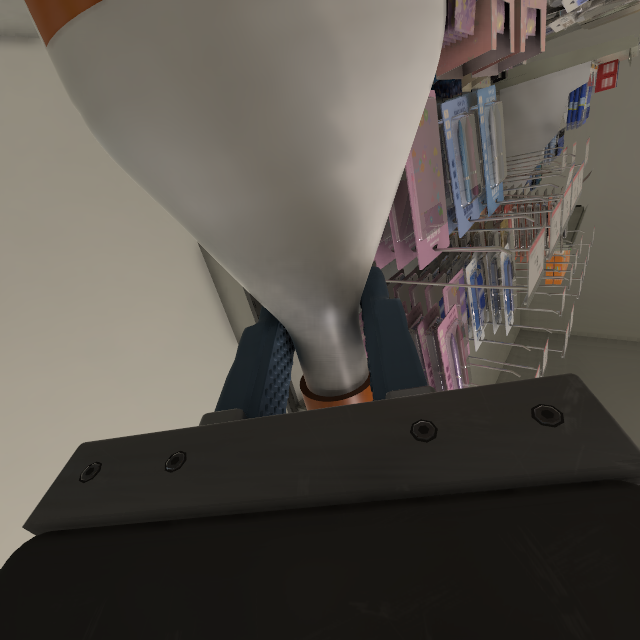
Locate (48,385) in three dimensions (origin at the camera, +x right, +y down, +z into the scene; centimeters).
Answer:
(-33.9, 8.2, 41.2)

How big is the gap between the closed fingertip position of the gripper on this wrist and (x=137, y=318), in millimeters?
426

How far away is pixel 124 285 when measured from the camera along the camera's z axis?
0.466 m

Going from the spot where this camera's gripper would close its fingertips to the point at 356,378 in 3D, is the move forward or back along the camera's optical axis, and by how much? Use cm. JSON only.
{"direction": "back", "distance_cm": 2.7}

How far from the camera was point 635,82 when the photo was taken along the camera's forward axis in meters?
1.766

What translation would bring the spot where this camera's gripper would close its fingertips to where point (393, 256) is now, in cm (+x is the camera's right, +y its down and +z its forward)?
(10.2, -7.9, 31.6)

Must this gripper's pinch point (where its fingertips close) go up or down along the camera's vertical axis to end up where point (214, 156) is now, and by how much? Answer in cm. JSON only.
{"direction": "up", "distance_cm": 3.0}

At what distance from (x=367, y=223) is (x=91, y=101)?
0.253 feet

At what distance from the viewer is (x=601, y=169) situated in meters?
2.003

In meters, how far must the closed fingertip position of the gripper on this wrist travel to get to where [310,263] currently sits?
0.056

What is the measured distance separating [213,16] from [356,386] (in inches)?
4.46

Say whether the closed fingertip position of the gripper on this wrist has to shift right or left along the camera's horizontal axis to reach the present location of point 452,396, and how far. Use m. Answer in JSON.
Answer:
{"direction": "right", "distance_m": 0.023}

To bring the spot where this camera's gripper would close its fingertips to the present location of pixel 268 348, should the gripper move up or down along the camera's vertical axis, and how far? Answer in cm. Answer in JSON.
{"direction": "down", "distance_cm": 2.2}

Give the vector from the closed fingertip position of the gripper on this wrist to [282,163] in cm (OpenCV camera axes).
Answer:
(-1.3, -2.8, -6.9)

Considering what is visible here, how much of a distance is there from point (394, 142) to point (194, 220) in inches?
2.40

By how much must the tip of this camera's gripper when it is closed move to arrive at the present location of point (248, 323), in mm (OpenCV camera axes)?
(-124, 18, 406)

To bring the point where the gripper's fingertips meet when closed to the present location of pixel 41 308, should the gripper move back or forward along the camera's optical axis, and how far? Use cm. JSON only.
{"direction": "forward", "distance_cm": 24.5}

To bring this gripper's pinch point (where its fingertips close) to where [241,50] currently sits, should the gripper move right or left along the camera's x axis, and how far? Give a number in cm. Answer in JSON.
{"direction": "left", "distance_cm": 2.0}

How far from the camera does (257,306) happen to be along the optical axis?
0.570 meters

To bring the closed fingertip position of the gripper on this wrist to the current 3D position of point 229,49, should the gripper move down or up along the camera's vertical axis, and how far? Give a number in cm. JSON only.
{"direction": "up", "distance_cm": 4.7}
